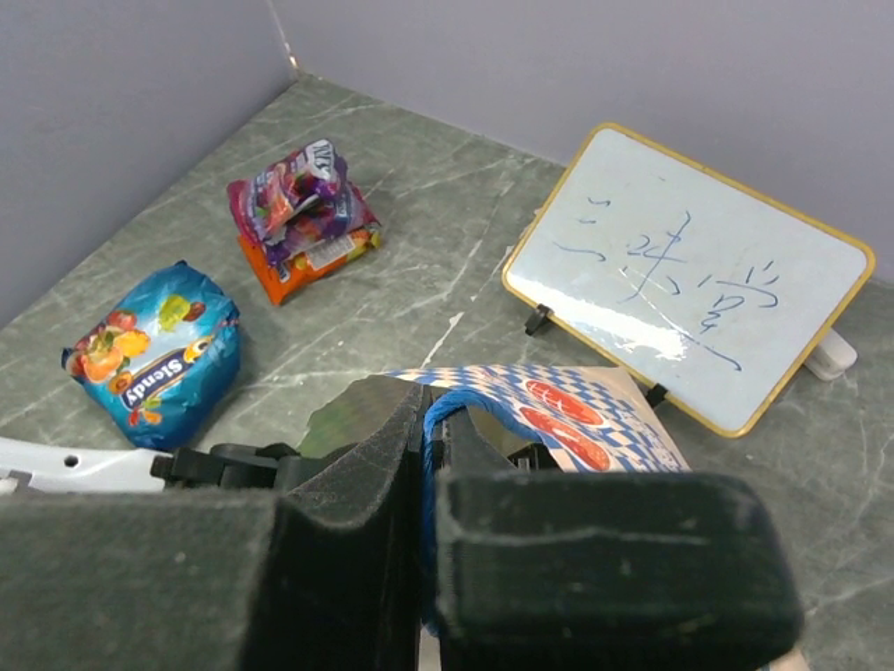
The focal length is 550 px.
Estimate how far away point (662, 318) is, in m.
0.547
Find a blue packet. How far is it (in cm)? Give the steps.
Location: (159, 362)
Endpoints: (107, 411), (231, 300)
Apparent size = √((231 - 107)² + (411 - 300)²) = 166 px
Physical size ≈ 16.9 cm
Depth = focal length · physical size / apparent size = 550 · 16.9 / 166 = 56.0 cm
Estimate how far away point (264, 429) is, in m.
0.591
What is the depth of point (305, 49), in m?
0.894
